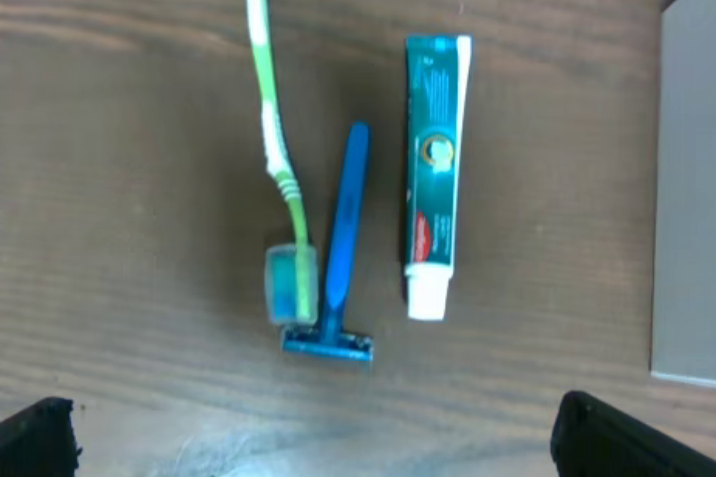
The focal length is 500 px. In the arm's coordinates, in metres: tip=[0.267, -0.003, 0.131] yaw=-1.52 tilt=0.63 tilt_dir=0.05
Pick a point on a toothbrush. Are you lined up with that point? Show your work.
Toothbrush: at (277, 160)
Where the gripper would land if lowered straight down: (298, 369)
Gap right in the picture ~ -0.012 m
Gap up in the picture ~ 0.101 m
Picture right, in the arm's axes = (cos(yaw), sin(yaw)) = (cos(-1.52), sin(-1.52)) = (0.051, -0.999)
Picture up, in the arm's axes = (-sin(yaw), cos(yaw)) = (0.999, 0.051)
Move = gap right * picture right + gap up * picture up = -0.012 * (0.051, -0.999) + 0.101 * (0.999, 0.051) = (0.100, 0.017) m
Target = tip + move = (0.267, -0.003) + (0.100, 0.017) = (0.367, 0.014) m
Length of the move = sqrt(0.100**2 + 0.017**2) = 0.101 m
Lined up (within 0.02 m)? 0.101 >= 0.02, so no
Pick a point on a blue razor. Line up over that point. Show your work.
Blue razor: at (322, 341)
Where the gripper would land if lowered straight down: (298, 369)
Gap right in the picture ~ 0.011 m
Gap up in the picture ~ 0.013 m
Picture right, in the arm's axes = (cos(yaw), sin(yaw)) = (cos(-1.52), sin(-1.52)) = (0.051, -0.999)
Picture up, in the arm's axes = (-sin(yaw), cos(yaw)) = (0.999, 0.051)
Move = gap right * picture right + gap up * picture up = 0.011 * (0.051, -0.999) + 0.013 * (0.999, 0.051) = (0.014, -0.010) m
Target = tip + move = (0.267, -0.003) + (0.014, -0.010) = (0.281, -0.013) m
Length of the move = sqrt(0.014**2 + (-0.010)**2) = 0.017 m
Lined up already (within 0.02 m)? 0.017 < 0.02, so yes
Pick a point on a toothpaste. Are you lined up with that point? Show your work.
Toothpaste: at (439, 54)
Where the gripper would land if lowered straight down: (298, 369)
Gap right in the picture ~ 0.069 m
Gap up in the picture ~ 0.156 m
Picture right, in the arm's axes = (cos(yaw), sin(yaw)) = (cos(-1.52), sin(-1.52)) = (0.051, -0.999)
Picture up, in the arm's axes = (-sin(yaw), cos(yaw)) = (0.999, 0.051)
Move = gap right * picture right + gap up * picture up = 0.069 * (0.051, -0.999) + 0.156 * (0.999, 0.051) = (0.159, -0.061) m
Target = tip + move = (0.267, -0.003) + (0.159, -0.061) = (0.426, -0.064) m
Length of the move = sqrt(0.159**2 + (-0.061)**2) = 0.170 m
Lined up (within 0.02 m)? 0.170 >= 0.02, so no
